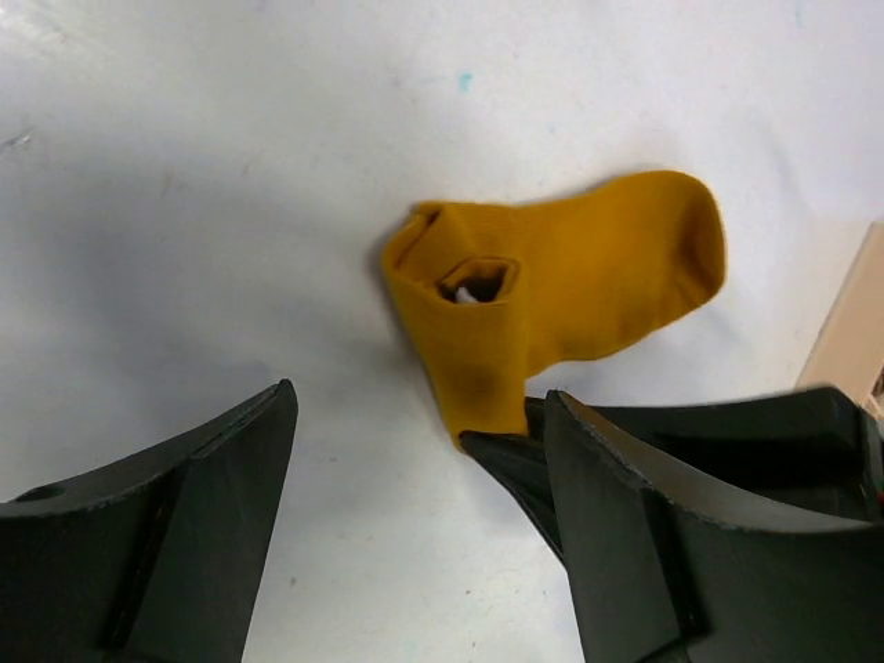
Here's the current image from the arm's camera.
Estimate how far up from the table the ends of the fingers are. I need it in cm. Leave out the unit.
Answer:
5
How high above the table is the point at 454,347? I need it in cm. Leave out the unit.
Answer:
3
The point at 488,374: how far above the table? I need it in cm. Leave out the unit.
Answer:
3
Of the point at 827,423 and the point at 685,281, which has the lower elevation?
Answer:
point at 685,281
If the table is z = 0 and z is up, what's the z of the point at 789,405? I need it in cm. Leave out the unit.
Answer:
10
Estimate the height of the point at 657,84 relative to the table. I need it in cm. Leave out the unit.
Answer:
0
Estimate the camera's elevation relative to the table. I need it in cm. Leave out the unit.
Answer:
16
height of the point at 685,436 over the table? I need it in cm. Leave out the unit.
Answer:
8
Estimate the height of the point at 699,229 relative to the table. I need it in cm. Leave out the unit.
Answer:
2
